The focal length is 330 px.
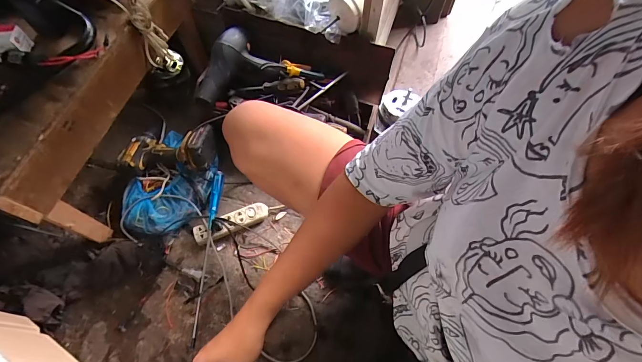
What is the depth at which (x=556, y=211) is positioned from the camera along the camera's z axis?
21.0 centimetres

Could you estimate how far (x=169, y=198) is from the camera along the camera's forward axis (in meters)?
0.807

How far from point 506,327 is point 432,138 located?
15.9 centimetres

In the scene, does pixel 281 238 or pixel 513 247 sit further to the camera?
pixel 281 238

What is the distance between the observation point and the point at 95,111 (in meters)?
0.644

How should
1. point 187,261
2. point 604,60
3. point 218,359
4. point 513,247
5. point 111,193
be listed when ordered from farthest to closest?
point 111,193 > point 187,261 > point 218,359 > point 513,247 > point 604,60

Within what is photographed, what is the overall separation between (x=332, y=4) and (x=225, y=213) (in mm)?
563

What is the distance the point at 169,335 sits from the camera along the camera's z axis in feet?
2.322

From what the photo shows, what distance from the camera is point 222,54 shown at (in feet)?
2.724

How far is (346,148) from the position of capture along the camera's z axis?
539mm

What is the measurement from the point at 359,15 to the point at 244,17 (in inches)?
11.75

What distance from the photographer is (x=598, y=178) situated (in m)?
0.173

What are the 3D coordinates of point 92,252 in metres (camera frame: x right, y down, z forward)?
(-0.525, 0.164, 0.757)

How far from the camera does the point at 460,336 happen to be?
31.1 cm

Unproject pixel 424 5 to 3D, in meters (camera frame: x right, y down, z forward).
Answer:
(0.318, -0.538, 1.011)

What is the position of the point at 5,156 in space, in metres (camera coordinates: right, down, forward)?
(-0.506, -0.039, 0.528)

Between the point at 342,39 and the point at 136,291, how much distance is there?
0.756m

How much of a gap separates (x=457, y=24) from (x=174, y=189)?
1133 mm

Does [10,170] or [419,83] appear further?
[419,83]

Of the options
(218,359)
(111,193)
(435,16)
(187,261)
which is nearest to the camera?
(218,359)

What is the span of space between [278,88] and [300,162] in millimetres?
333

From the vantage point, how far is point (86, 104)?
61.9 cm

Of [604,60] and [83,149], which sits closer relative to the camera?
[604,60]
